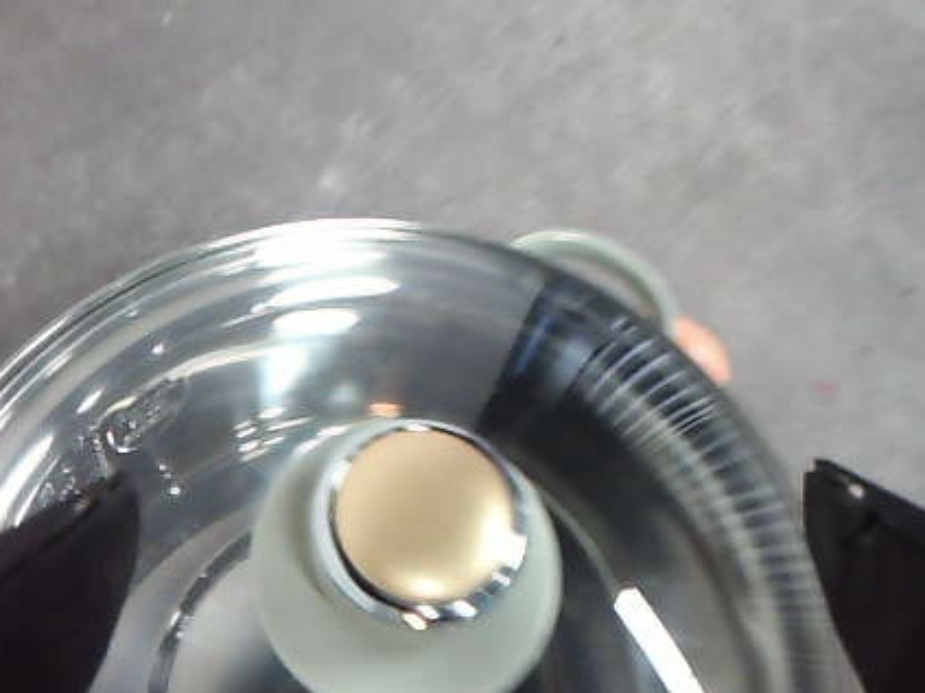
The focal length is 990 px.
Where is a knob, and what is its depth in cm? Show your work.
Location: (425, 527)
Edges: (252, 573), (560, 573)
Size in pixels = 560 - 252 = 308 px
True size ≈ 7.1 cm
Distance = focal length × true size / size in pixels = 990 × 7.1 / 308 = 22.8 cm
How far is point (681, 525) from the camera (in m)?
0.32
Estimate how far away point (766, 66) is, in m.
0.62
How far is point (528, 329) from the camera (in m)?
0.33
